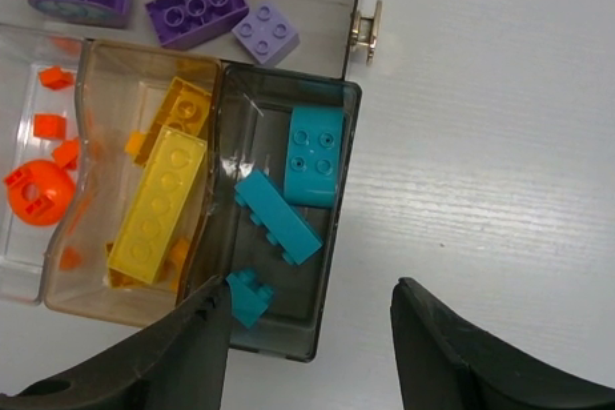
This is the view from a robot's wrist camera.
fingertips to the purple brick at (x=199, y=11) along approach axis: 10 in.
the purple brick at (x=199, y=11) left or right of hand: Left.
